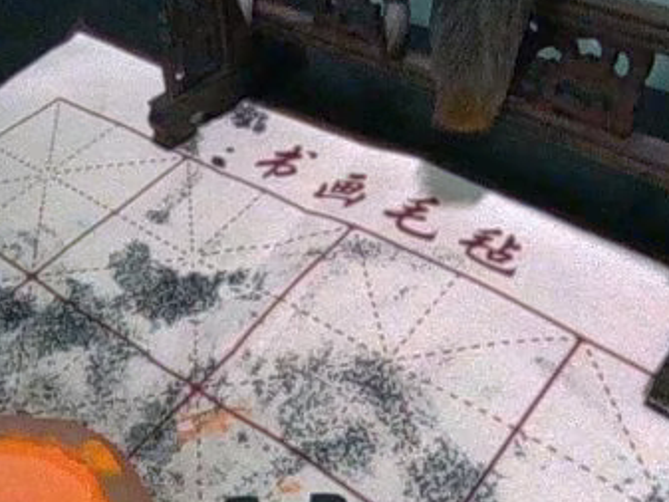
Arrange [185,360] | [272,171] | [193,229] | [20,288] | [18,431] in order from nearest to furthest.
[18,431] < [185,360] < [20,288] < [193,229] < [272,171]

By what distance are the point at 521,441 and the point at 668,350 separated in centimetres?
6.6

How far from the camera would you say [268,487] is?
25.1 centimetres

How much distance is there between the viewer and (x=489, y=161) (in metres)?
0.359

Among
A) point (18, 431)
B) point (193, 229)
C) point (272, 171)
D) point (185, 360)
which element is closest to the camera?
point (18, 431)

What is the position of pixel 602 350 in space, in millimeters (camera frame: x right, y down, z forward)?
(94, 35, 286)

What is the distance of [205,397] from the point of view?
0.912 feet

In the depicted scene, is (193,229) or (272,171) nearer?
(193,229)

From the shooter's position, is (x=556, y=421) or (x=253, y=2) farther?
(x=253, y=2)

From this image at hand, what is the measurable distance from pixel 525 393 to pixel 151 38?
31.0 cm

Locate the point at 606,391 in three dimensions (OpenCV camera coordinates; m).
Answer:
(0.091, 0.048, 0.273)

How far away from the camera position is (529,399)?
0.271 m

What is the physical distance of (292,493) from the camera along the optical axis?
0.250m

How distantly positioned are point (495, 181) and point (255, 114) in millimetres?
127

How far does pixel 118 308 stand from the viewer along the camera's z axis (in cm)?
31.0

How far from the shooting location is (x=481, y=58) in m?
0.260

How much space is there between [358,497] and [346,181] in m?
0.155

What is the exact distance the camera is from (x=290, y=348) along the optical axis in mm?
292

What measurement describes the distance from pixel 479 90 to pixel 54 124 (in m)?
0.239

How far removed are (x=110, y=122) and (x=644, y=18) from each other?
0.861 ft

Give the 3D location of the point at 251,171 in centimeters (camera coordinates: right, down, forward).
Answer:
(-4.0, -3.7, 36.7)

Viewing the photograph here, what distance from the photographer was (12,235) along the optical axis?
1.129 feet

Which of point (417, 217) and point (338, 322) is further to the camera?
point (417, 217)
